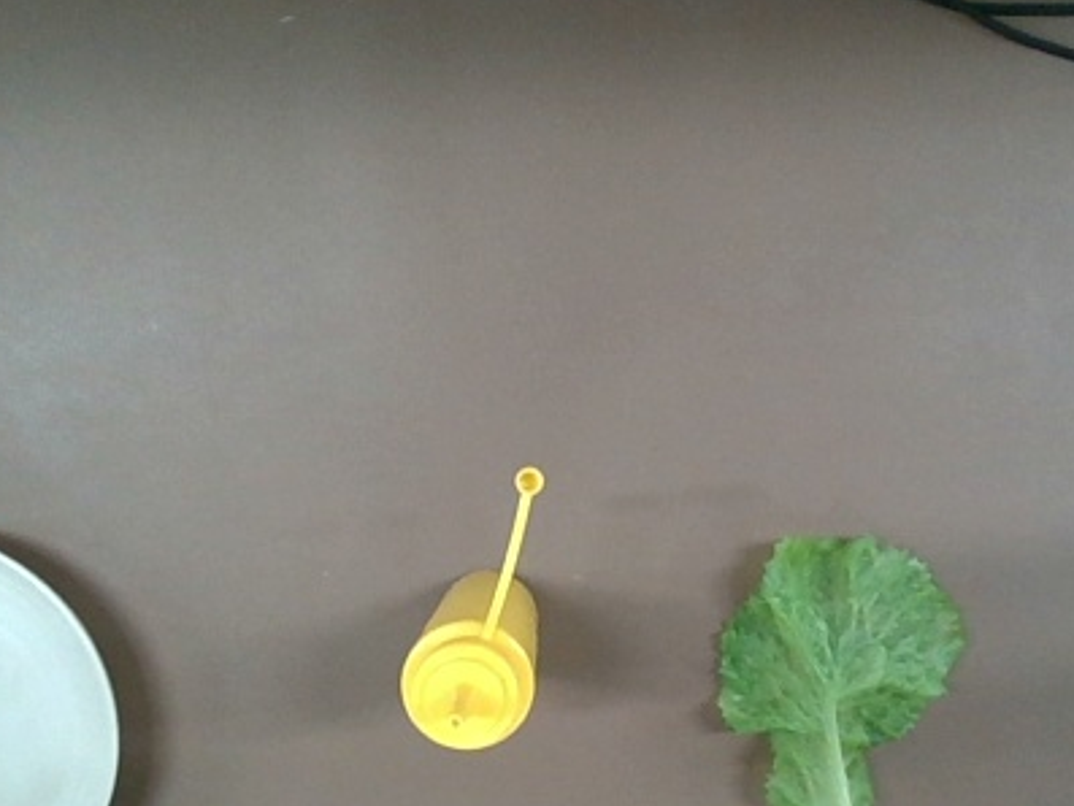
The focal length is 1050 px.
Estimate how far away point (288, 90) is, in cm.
48.9
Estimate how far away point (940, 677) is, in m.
0.511
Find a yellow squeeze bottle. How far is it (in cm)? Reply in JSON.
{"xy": [472, 661], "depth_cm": 36.5}
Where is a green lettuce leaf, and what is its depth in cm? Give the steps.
Pixel: (845, 642)
Edge pixels: (771, 801), (886, 544)
Apparent size = √((886 − 771)² + (801 − 544)²) = 282 px
True size ≈ 13.8 cm
Depth = focal length × true size ÷ apparent size = 1050 × 13.8 ÷ 282 = 51.4 cm
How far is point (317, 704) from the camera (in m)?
0.515
